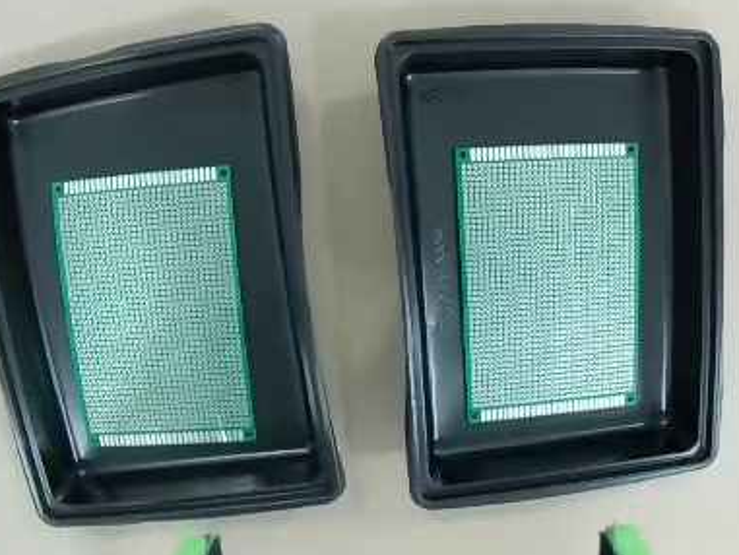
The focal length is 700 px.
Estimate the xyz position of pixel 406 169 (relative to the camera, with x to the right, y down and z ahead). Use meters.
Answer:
(0.014, -0.041, 0.263)

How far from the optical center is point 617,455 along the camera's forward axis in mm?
289

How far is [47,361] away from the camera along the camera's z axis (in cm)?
29.0

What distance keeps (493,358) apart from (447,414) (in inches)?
1.27

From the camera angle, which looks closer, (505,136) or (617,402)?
(505,136)

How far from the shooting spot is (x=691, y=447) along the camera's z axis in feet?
0.92

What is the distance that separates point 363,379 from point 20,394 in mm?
149

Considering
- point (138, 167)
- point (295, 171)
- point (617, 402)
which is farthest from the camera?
point (617, 402)

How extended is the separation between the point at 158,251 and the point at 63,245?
44 mm

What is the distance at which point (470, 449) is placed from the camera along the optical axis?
304 millimetres

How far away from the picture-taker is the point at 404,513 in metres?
0.31

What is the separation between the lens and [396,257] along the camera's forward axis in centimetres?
29.1

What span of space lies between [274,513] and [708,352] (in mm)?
209

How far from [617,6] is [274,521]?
278 millimetres

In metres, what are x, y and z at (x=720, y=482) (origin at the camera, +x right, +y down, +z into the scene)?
(0.179, 0.103, 0.315)

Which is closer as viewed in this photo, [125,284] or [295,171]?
[295,171]

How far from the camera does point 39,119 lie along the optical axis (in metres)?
0.27

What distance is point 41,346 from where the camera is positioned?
0.940 feet

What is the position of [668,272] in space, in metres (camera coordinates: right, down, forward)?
(0.132, -0.004, 0.292)

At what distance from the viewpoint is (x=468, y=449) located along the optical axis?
0.30m

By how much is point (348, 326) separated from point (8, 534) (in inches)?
8.27

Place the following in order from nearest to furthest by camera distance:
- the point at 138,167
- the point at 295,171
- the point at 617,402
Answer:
the point at 295,171 → the point at 138,167 → the point at 617,402

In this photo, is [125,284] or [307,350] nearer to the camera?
[307,350]
